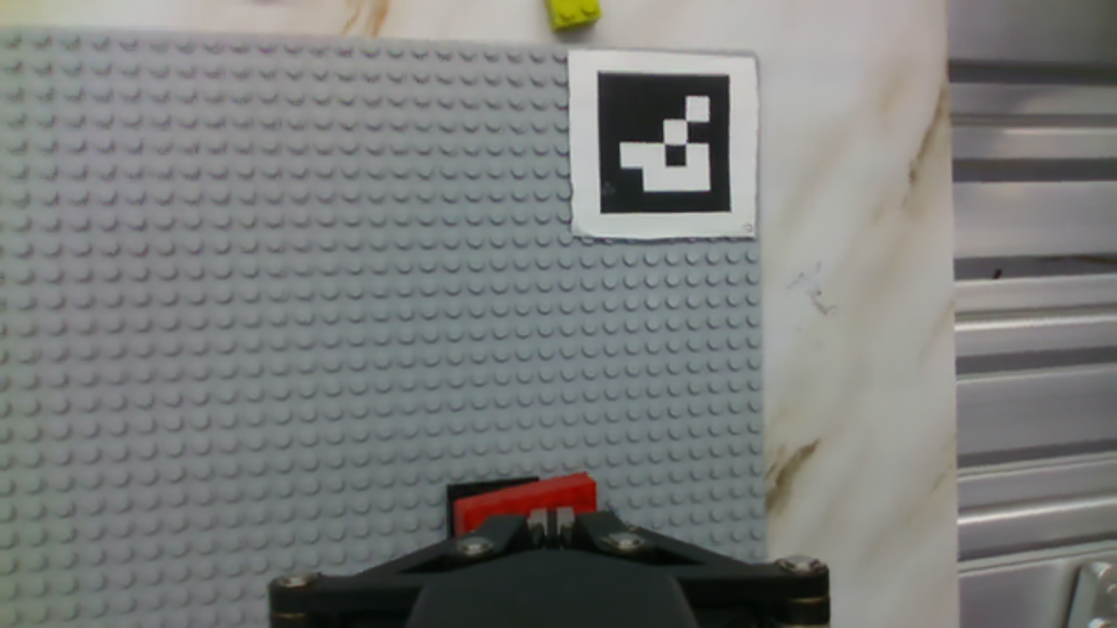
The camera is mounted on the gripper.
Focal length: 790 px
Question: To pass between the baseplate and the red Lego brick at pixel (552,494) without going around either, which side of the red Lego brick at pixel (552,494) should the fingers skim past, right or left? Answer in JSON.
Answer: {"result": "left"}

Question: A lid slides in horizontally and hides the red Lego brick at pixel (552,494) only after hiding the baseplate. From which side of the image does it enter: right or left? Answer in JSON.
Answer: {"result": "left"}

